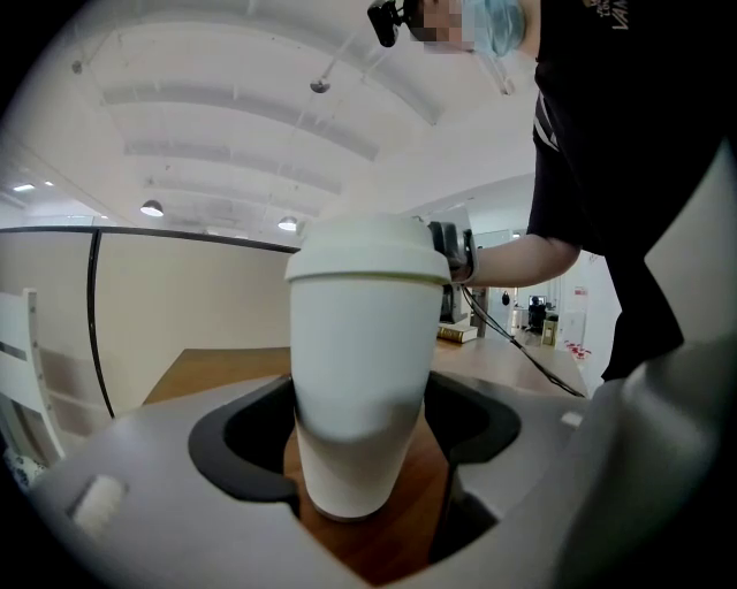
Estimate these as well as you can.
Input: What's the camera depth reading for the white domed plastic lid? [centimetres] Digits only.
Output: 5
Input: Say the depth of point (413,329). [centimetres] Digits only.
Output: 6
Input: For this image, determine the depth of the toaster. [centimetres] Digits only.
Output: Not in view.
Input: What depth does the camera see point (489,235) at? [centimetres] Digits only.
Output: 320
Input: Locate the tall white tapered bottle and estimate the distance from the camera (centimetres).
Output: (351,391), 6 centimeters
